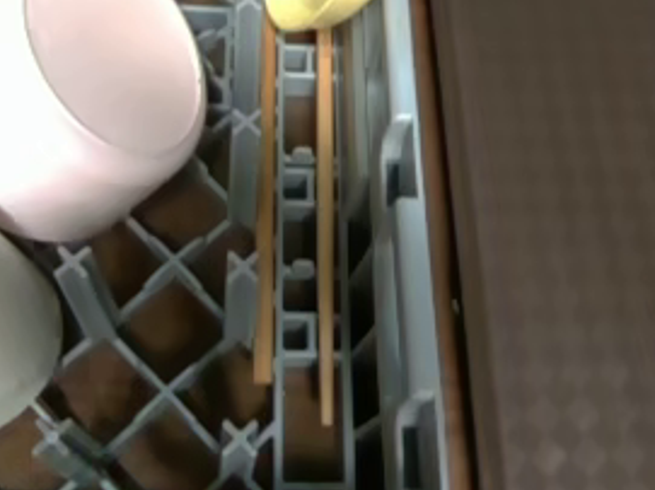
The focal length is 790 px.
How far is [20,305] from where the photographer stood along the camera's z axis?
0.27 meters

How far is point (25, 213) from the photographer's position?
0.26 metres

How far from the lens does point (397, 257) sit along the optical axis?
0.844ft

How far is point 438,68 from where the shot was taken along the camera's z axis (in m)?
0.40

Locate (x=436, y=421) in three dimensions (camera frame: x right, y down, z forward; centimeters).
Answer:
(3.2, 5.2, 23.6)

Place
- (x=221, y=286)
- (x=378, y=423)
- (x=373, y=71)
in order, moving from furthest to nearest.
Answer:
(x=221, y=286) > (x=373, y=71) > (x=378, y=423)

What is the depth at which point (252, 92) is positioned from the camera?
13.27 inches

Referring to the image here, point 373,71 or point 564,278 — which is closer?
point 373,71

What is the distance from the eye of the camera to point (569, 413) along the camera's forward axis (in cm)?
34.2

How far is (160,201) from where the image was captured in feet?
1.14

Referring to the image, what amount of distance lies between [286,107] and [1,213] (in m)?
0.16

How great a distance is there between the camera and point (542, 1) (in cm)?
42.5

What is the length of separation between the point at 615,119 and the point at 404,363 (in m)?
0.22

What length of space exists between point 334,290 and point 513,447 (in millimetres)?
100

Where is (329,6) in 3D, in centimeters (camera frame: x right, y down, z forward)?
(0.1, -9.1, 29.3)

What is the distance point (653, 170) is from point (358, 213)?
0.17m

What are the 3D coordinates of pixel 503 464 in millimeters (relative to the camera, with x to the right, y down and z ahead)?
(73, 91, 332)

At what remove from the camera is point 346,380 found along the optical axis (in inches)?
12.63

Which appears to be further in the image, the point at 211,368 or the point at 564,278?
the point at 564,278

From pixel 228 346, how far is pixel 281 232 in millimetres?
53

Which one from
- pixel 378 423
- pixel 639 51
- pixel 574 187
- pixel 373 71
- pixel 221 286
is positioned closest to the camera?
pixel 378 423

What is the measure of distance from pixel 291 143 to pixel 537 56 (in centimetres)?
14.4

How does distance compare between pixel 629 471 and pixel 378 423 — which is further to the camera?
pixel 629 471
